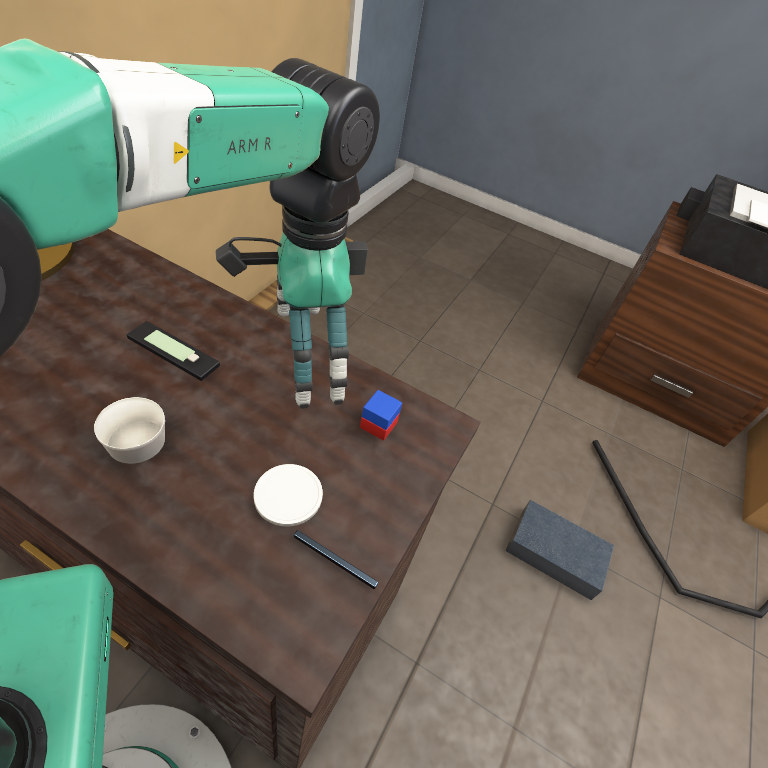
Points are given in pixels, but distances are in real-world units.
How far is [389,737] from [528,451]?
3.598 ft

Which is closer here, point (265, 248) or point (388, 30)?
point (265, 248)

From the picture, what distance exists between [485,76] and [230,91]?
3.057 meters

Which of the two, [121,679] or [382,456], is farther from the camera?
[121,679]

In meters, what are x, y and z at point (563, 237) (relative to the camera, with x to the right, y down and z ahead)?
(1.097, -0.895, 3.164)

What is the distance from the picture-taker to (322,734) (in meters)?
1.312

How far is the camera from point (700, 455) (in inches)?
84.42

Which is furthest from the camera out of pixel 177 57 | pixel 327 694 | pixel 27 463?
pixel 177 57

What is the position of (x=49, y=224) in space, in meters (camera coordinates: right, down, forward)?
(-0.154, -0.073, 0.238)

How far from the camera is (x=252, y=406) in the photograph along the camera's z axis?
0.909 metres

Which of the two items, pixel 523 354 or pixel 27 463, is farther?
pixel 523 354

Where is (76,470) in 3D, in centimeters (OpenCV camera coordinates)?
(-46.3, 13.0, 77.9)

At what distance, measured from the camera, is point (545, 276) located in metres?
2.878

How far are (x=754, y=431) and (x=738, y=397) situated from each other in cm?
32.3

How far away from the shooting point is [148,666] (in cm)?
135.6

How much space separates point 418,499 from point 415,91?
2.984 metres

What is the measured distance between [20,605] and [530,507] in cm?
151.2

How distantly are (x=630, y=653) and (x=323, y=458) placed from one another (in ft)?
4.251

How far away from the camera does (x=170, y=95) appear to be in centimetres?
26.4

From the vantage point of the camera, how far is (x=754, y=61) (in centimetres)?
228.9

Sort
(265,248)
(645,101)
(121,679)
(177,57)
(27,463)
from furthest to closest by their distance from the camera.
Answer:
(645,101) > (265,248) > (177,57) > (121,679) > (27,463)

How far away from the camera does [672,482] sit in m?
2.027

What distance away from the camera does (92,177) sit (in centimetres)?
24.2
